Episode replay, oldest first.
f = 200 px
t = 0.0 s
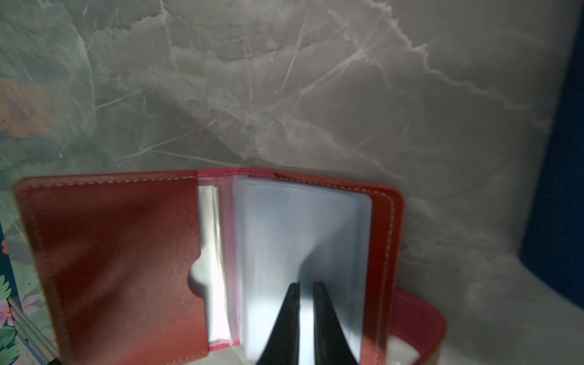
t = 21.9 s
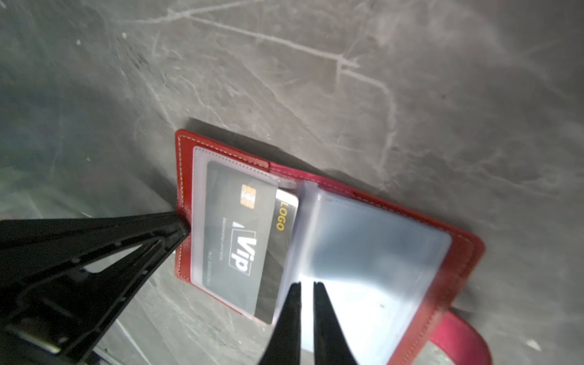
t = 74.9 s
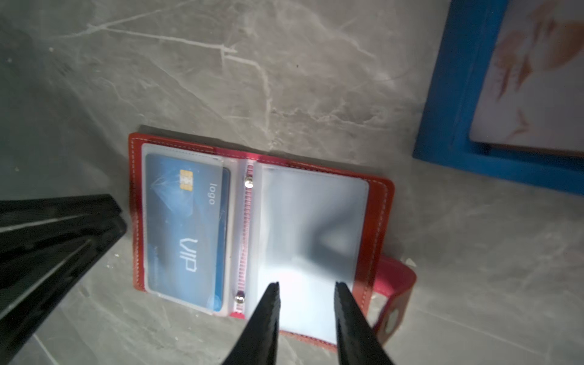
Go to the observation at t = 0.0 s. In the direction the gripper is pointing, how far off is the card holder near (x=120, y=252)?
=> 0.8 cm
